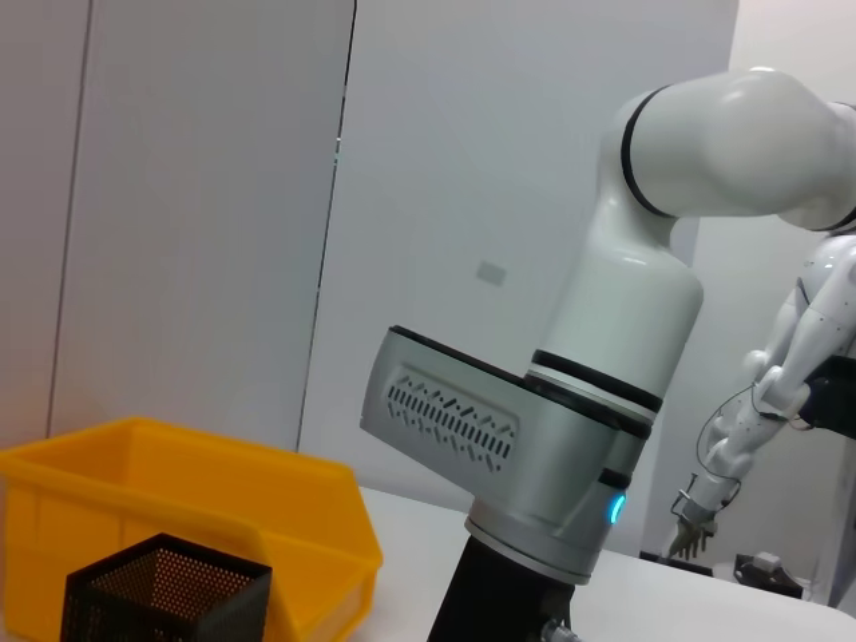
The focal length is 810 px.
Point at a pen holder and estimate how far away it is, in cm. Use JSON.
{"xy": [162, 589], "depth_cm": 44.8}
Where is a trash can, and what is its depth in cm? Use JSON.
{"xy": [189, 508], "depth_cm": 46.8}
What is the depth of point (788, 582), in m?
2.125
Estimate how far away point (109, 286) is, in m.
0.603
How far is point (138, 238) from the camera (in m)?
0.625
